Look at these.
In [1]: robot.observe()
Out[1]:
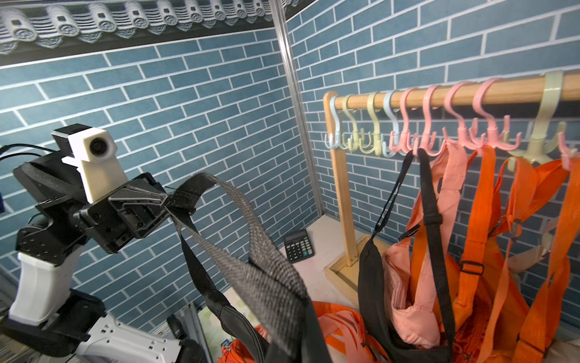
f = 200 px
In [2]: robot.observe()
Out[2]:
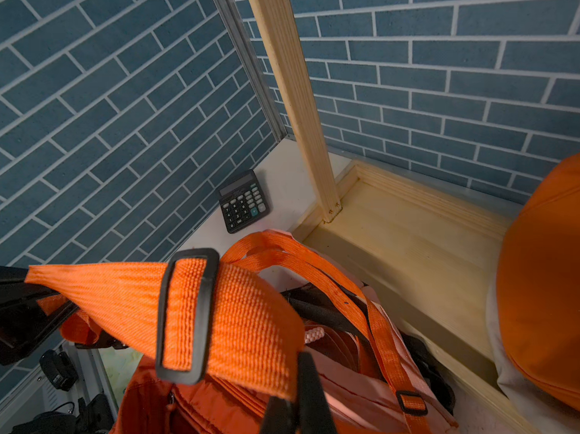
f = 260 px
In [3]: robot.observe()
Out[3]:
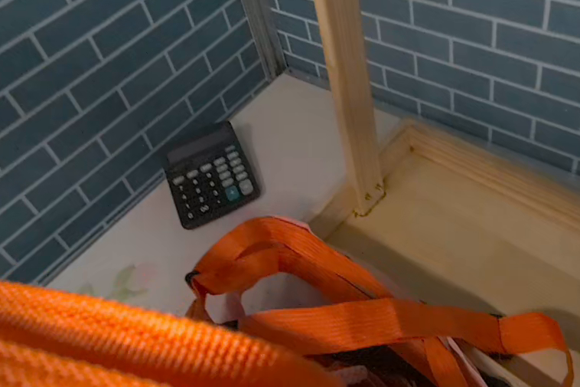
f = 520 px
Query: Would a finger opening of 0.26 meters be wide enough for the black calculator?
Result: Yes.
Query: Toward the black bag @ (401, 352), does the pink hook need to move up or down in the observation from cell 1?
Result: Down.
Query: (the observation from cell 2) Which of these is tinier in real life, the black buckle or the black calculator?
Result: The black buckle.
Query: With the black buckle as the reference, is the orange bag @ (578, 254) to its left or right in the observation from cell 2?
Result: Right.
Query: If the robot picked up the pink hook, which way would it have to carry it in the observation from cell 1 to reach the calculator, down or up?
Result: Down.
